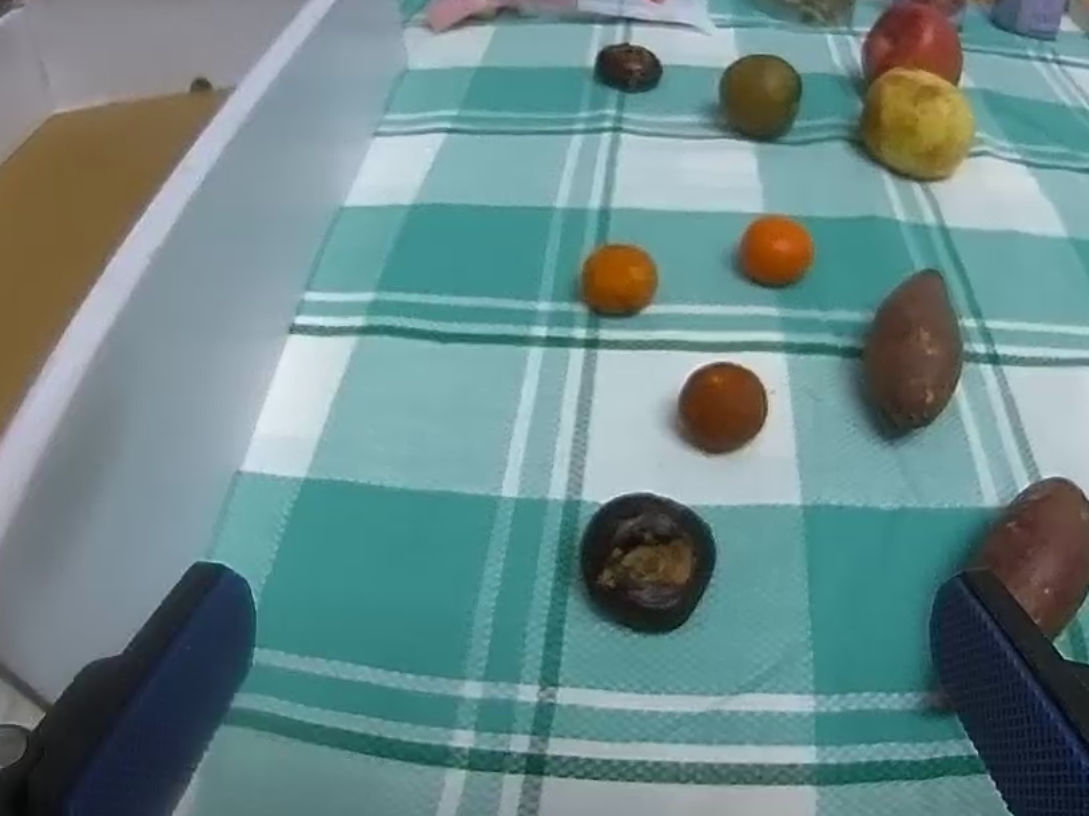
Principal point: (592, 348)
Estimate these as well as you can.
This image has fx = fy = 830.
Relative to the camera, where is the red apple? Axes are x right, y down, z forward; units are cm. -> (20.0, -17.8, 45.0)
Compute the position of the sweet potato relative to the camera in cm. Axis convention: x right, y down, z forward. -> (13.8, 6.5, 21.3)
